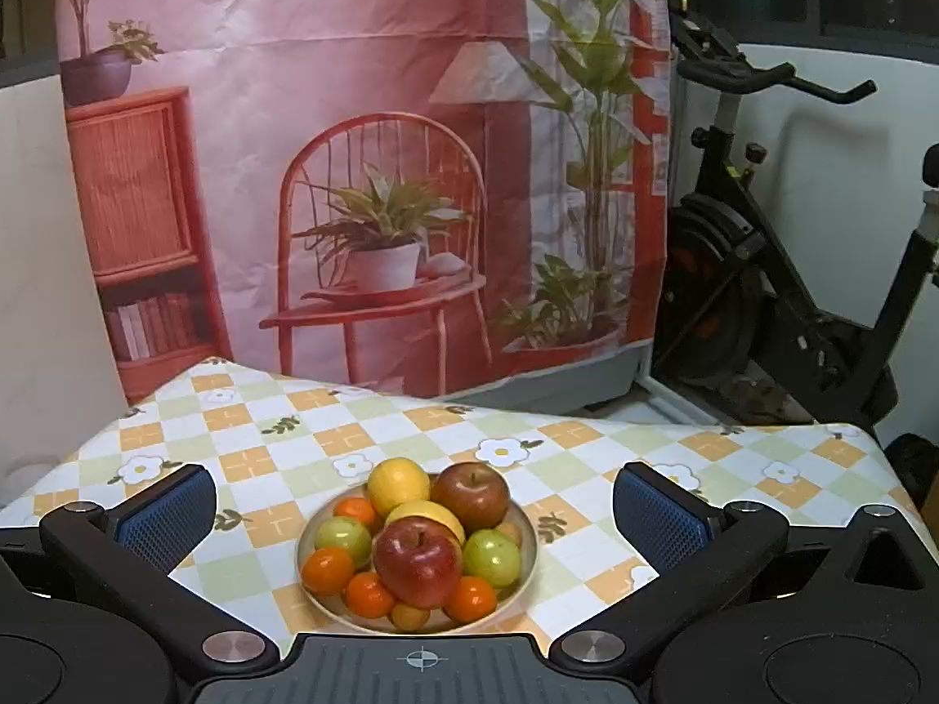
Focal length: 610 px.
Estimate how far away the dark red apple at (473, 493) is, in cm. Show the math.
Physical size ≈ 6.4 cm
Endpoints: (446, 468), (503, 520)
Size in pixels = √((503 − 446)² + (520 − 468)²) = 77 px
Depth = focal length × physical size ÷ size in pixels = 610 × 6.4 ÷ 77 = 50.7 cm
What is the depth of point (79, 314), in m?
1.216
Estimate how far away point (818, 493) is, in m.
0.491
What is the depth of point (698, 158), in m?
1.404
